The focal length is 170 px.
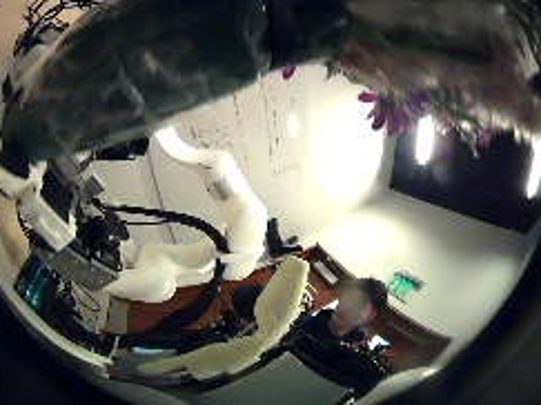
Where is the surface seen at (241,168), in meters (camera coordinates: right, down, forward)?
(-0.185, -0.213, 1.080)

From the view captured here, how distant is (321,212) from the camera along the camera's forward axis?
168.5cm

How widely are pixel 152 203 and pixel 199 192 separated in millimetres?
298

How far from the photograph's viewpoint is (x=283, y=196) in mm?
1364

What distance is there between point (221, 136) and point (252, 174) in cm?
33.7

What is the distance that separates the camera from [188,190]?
0.968m

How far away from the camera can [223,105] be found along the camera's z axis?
831 millimetres

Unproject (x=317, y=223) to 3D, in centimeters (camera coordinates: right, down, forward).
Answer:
(44.7, 22.2, 172.8)

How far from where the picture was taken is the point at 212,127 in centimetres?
86.8

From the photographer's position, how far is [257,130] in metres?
1.004

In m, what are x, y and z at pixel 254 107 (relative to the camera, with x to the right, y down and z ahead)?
(-0.092, -0.568, 0.924)

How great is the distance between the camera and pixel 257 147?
1.064 meters

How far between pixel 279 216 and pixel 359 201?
3.647 feet

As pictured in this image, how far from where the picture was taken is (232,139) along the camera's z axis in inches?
37.73

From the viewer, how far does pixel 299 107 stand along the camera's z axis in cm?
107.4
